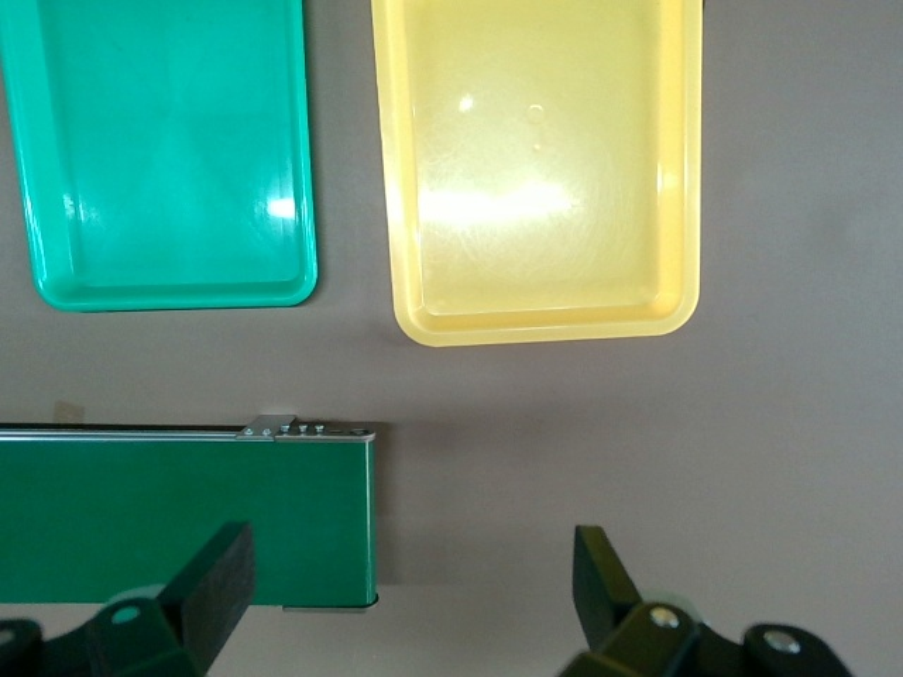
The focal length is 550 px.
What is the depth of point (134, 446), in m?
0.453
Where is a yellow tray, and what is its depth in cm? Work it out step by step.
Location: (541, 119)
Endpoints: (385, 172), (699, 172)
Size in pixels = 699 - 385 = 314 px
True size ≈ 26.4 cm
Distance = focal length · true size / size in pixels = 550 · 26.4 / 314 = 46.2 cm
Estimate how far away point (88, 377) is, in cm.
51.5
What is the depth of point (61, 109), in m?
0.478
